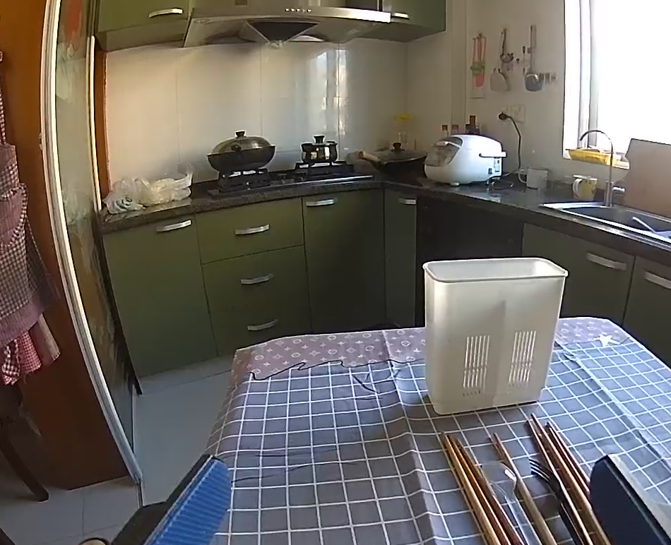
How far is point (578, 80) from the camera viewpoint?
1.550m

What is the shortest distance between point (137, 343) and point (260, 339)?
22.78 inches

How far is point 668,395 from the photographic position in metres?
0.414

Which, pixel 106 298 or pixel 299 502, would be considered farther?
pixel 106 298

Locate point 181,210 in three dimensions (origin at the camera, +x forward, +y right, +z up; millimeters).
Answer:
(1692, -629, 267)

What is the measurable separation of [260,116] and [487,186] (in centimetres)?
125.4

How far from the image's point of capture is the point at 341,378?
1.748ft

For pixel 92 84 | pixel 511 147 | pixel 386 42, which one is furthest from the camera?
pixel 386 42

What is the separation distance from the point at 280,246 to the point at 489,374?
154.6 centimetres

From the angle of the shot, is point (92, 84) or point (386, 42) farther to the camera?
point (386, 42)

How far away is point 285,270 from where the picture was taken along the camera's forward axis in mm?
1947

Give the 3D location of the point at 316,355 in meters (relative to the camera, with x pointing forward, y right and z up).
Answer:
(0.598, -0.028, -0.114)

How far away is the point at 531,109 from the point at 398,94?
95.3cm

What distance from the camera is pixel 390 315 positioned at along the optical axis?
7.222 feet

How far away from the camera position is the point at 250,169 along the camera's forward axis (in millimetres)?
1971

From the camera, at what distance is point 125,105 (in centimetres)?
192.4

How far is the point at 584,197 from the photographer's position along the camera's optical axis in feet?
4.662

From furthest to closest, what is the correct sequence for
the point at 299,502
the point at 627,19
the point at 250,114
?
1. the point at 250,114
2. the point at 627,19
3. the point at 299,502

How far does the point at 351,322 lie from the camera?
7.144 ft

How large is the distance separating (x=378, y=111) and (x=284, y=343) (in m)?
2.138

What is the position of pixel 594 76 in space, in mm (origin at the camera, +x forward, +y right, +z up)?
(1504, 1055, 903)

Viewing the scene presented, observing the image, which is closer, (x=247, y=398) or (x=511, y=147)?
(x=247, y=398)

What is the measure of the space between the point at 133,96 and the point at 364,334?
1964 mm
